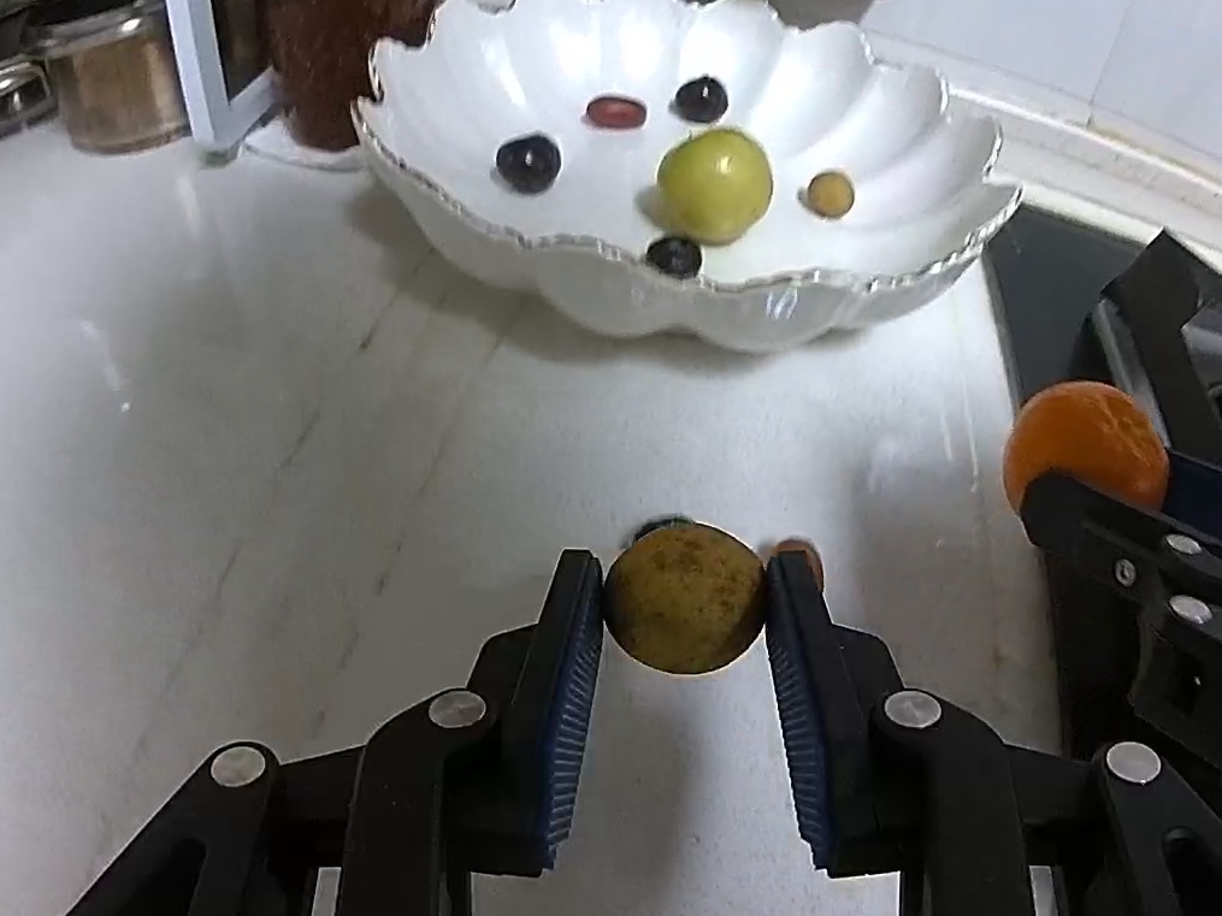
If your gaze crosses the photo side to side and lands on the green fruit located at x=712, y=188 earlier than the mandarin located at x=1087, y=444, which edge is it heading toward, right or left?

Right

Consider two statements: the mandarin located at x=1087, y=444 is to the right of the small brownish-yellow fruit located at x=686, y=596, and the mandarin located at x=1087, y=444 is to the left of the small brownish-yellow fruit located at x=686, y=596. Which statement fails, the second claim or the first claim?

The second claim

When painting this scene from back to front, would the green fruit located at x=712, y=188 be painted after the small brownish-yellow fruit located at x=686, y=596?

No

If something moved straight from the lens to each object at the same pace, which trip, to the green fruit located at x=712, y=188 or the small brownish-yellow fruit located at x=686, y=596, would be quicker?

The small brownish-yellow fruit

